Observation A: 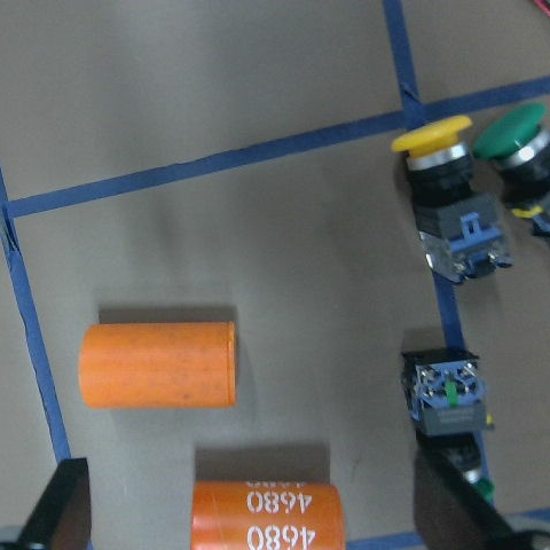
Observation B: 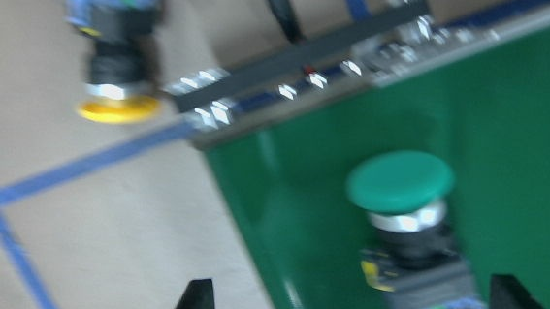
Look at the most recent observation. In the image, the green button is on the right.
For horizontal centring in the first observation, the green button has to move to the left.
